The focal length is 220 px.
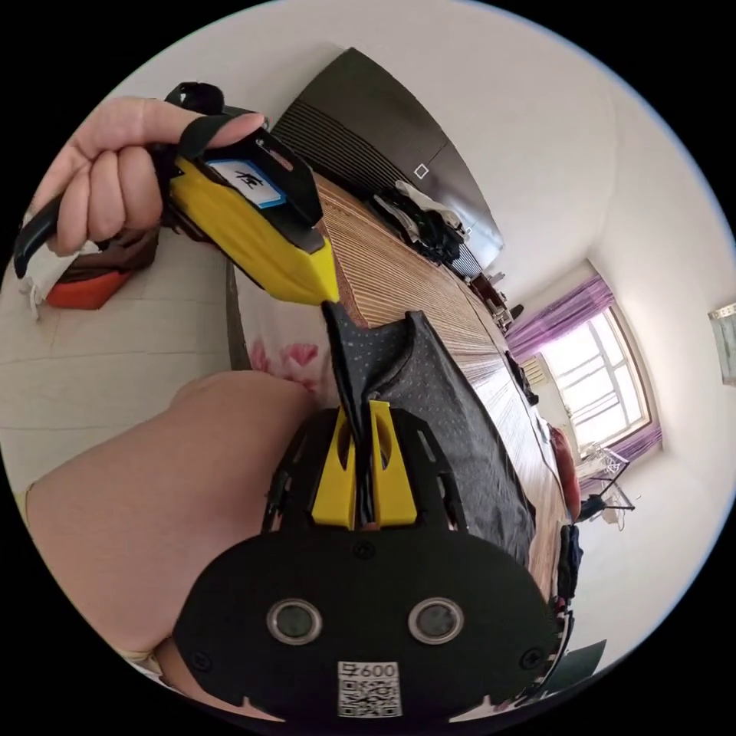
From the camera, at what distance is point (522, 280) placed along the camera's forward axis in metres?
2.596

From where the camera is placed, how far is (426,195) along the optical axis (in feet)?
3.285

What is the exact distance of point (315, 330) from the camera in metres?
0.263

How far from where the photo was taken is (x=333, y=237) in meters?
0.389

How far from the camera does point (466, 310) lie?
978 mm

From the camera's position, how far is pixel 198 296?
75.0 centimetres

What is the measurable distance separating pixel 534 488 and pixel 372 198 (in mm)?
1457

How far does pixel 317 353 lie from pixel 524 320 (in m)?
4.603

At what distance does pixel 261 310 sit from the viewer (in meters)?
0.303

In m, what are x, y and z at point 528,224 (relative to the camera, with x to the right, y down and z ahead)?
(1.660, -1.541, 1.472)

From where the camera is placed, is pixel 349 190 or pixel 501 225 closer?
pixel 349 190

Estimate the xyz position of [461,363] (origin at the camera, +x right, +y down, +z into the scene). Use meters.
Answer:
(0.260, -0.037, 0.543)

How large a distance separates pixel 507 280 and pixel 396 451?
3.459 metres

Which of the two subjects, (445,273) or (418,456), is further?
(445,273)

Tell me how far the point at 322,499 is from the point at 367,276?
1.355ft

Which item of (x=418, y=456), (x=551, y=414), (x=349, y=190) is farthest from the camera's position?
(x=551, y=414)

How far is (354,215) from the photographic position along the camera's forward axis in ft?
1.892

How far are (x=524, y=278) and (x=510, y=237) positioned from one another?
1.353m

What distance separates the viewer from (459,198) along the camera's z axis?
1.080 m

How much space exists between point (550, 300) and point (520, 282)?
1.167m

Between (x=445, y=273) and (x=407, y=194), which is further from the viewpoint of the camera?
(x=445, y=273)

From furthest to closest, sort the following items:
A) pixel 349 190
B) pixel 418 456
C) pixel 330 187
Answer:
pixel 349 190 > pixel 330 187 > pixel 418 456

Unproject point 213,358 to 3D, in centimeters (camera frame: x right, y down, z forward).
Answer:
(-57.5, -7.1, 71.0)
